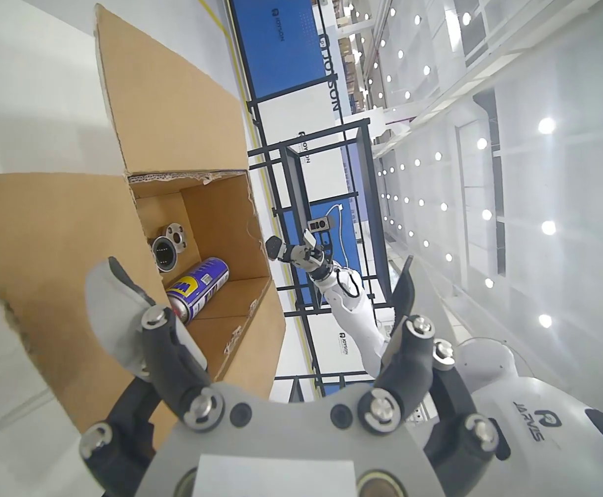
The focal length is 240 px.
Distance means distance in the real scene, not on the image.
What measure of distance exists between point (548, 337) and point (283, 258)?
5004mm

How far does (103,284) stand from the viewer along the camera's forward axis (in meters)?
0.078

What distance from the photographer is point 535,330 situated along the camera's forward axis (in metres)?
3.659

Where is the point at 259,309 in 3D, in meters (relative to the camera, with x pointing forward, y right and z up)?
(0.406, -0.073, -0.105)

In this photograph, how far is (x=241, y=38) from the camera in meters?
2.786

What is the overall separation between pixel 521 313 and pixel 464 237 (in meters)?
1.645

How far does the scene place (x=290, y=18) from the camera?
2665 millimetres

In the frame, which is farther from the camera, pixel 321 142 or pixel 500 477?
pixel 321 142

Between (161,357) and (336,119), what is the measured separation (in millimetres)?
3314

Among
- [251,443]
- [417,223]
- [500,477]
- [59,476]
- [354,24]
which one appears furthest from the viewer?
[417,223]

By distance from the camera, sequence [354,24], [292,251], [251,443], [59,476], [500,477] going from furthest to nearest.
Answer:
[354,24]
[292,251]
[500,477]
[59,476]
[251,443]

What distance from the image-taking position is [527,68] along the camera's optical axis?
3050 mm

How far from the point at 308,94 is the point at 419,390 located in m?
3.407

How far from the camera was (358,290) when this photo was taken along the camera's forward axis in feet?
2.020

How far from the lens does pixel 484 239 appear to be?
14.352 ft

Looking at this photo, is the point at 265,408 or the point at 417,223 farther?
the point at 417,223

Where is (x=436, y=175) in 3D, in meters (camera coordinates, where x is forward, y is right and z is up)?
(5.124, 2.921, 1.585)

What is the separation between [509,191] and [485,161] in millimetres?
673

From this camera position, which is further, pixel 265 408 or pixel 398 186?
pixel 398 186

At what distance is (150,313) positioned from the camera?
75mm

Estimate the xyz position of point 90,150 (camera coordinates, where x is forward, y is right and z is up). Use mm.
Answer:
(302, -294, 137)

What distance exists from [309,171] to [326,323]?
215.2 centimetres

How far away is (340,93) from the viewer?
2895 millimetres
